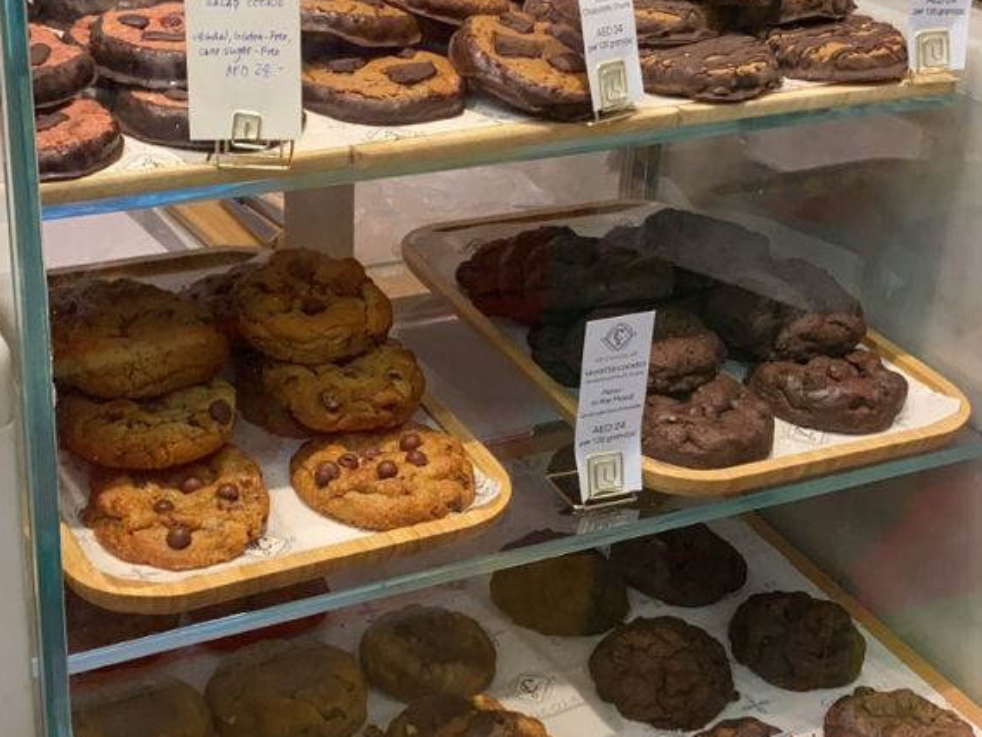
The wooden serving tray at (792, 443) — depth, in feet? Round it. Answer in JSON. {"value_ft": 4}
Compute the norm of the vector from the wooden serving tray at (792, 443) to the paper price tag at (599, 0). (Unit: feet) Round it. Answer in JSON. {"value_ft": 1}
